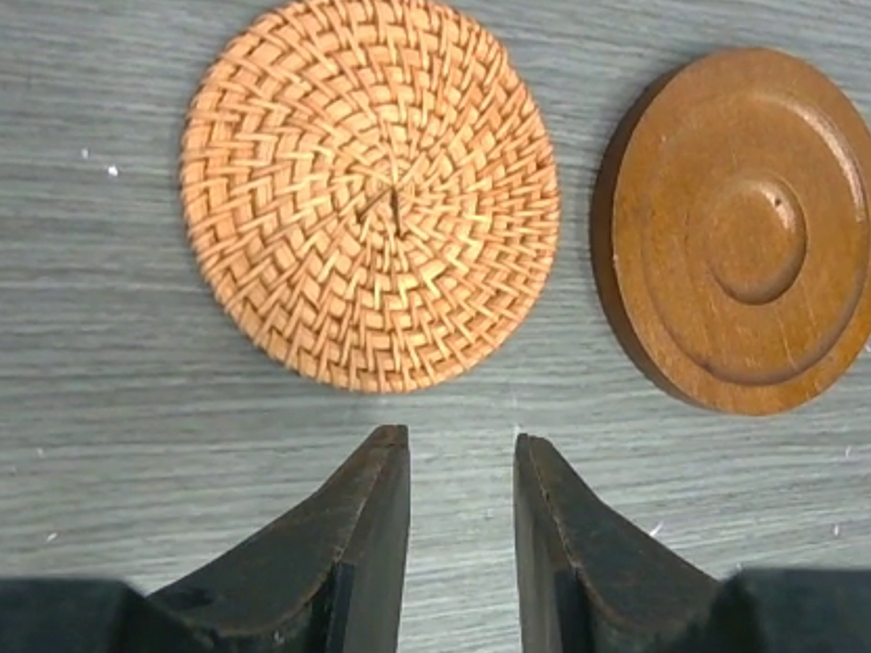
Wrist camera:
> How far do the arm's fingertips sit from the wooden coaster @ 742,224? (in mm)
Right now, the wooden coaster @ 742,224 is 142 mm from the gripper tips.
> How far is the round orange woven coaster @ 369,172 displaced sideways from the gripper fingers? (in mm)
Taken left-right from the claw, the round orange woven coaster @ 369,172 is located 22 mm left.
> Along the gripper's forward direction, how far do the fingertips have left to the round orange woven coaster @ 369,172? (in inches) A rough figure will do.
Along where the gripper points, the separation between its tips and the round orange woven coaster @ 369,172 is 3 in.
